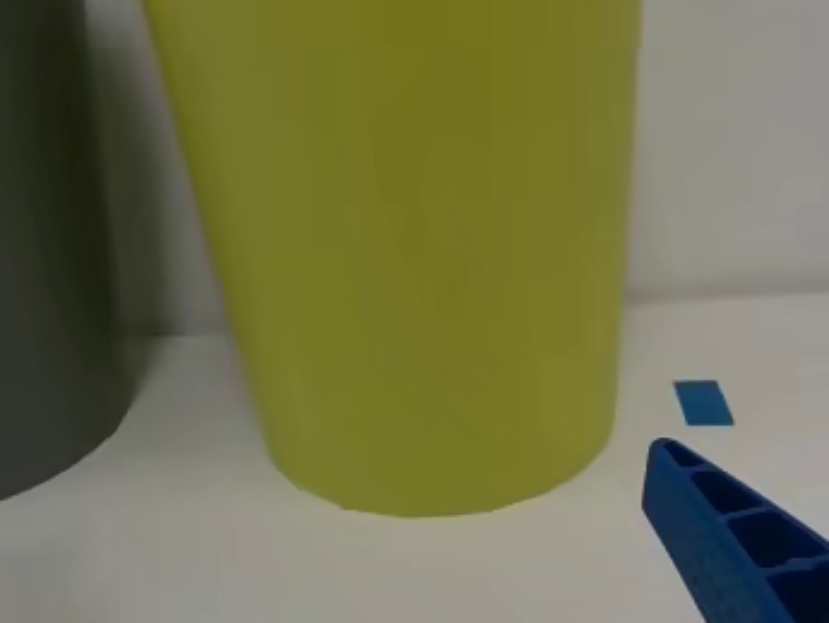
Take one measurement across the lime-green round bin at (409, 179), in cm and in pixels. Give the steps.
Real size ~ 16.0 cm
Opposite edges: (207, 231), (628, 172)
Size in the image = sqrt((628 - 207)**2 + (231 - 172)**2) = 425 px
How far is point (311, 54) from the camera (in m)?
0.296
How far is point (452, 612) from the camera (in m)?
0.311
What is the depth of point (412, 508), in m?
0.360
